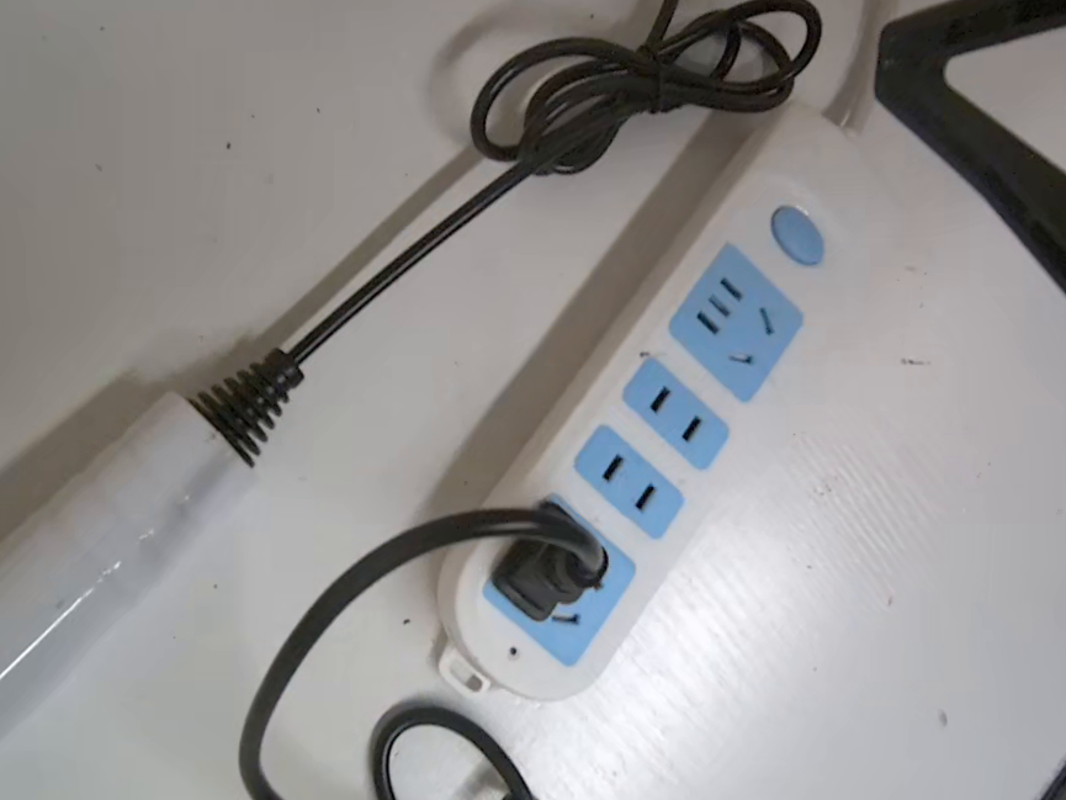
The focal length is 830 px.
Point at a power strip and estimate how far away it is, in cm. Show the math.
Pixel: (671, 412)
Opposite edges: (482, 689), (860, 151)
Size in the image = √((860 - 482)² + (689 - 151)²) = 658 px
Actual size ≈ 19.0 cm
Distance from the camera = focal length · actual size / size in the image = 830 · 19.0 / 658 = 24.0 cm
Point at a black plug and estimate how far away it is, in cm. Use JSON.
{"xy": [547, 576], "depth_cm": 22.0}
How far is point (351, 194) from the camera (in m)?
0.25
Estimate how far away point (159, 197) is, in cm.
23.3
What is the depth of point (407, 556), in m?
0.23
